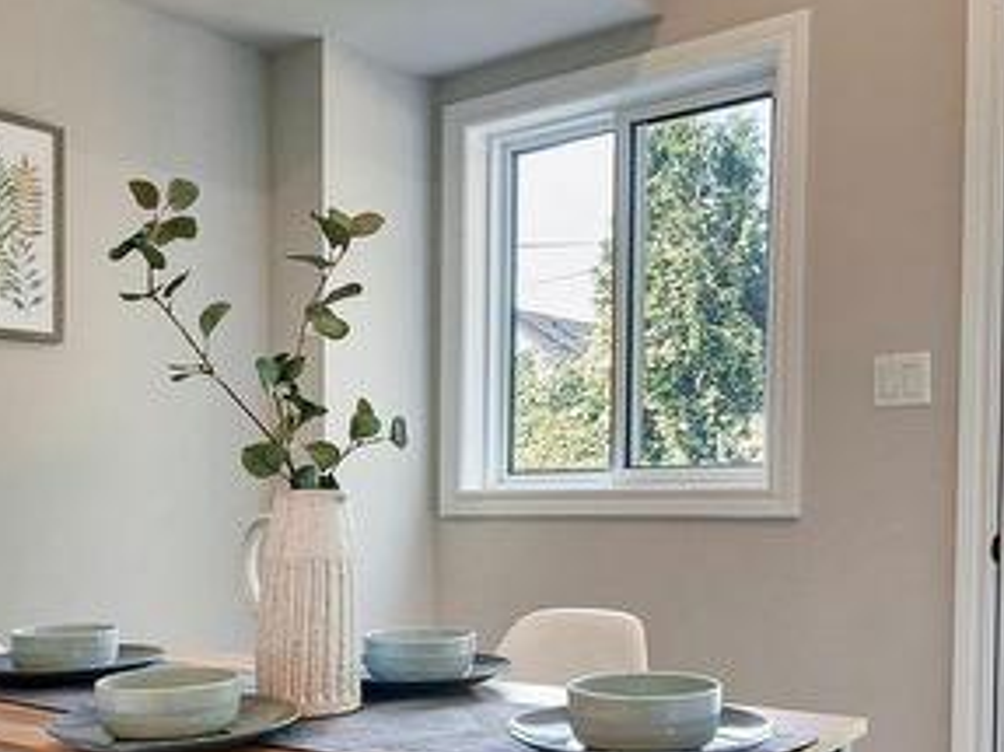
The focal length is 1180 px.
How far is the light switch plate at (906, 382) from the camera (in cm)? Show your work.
Endpoints: (873, 379), (931, 379)
Physical size ≈ 12.9 cm
Size in pixels = 931 − 873 = 58 px
Depth = focal length × physical size ÷ size in pixels = 1180 × 12.9 ÷ 58 = 262.4 cm
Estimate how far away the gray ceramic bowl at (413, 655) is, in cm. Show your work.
Endpoints: (361, 655), (477, 654)
Physical size ≈ 17.0 cm
Size in pixels = √((477 − 361)² + (655 − 654)²) = 116 px
Depth = focal length × physical size ÷ size in pixels = 1180 × 17.0 ÷ 116 = 172.9 cm
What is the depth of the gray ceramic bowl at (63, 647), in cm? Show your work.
Endpoints: (7, 650), (119, 643)
Physical size ≈ 17.3 cm
Size in pixels = √((119 − 7)² + (650 − 643)²) = 112 px
Depth = focal length × physical size ÷ size in pixels = 1180 × 17.3 ÷ 112 = 182.3 cm
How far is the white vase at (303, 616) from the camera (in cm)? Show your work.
Endpoints: (296, 489), (307, 718)
Physical size ≈ 29.8 cm
Size in pixels = √((307 − 296)² + (718 − 489)²) = 229 px
Depth = focal length × physical size ÷ size in pixels = 1180 × 29.8 ÷ 229 = 153.6 cm
